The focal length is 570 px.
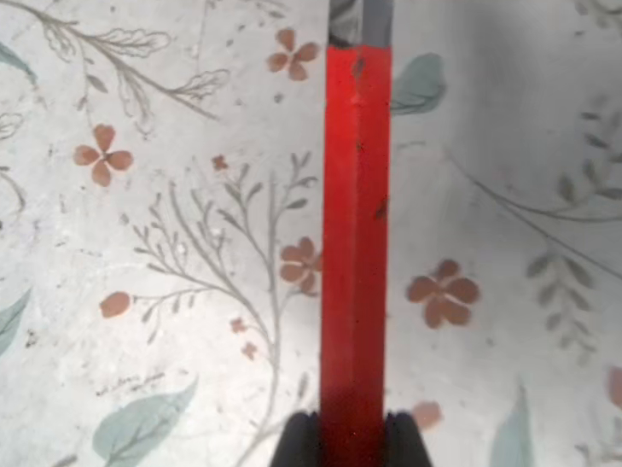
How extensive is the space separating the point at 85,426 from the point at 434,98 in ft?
0.394

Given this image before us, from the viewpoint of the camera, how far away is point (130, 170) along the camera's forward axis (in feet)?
0.498

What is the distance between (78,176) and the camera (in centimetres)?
15.4

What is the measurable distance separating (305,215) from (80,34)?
73 mm

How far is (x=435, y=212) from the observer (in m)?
0.144

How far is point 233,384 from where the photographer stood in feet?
0.519

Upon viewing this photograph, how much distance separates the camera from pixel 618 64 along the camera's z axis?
13.2cm

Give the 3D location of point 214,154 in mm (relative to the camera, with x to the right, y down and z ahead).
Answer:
(-24, -20, 148)

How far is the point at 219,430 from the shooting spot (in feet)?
0.528

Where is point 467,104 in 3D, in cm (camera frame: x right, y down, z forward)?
(3.9, -3.0, 13.8)

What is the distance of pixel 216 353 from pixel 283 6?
3.34 inches

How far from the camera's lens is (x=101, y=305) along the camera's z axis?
15.9 centimetres

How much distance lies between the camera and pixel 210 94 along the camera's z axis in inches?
5.74

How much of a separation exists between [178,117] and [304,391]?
2.87 inches

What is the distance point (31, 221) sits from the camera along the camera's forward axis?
0.157 meters

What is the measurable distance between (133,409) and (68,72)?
0.273ft

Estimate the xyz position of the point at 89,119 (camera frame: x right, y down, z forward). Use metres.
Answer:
(-0.057, -0.029, 0.151)

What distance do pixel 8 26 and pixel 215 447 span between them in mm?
115
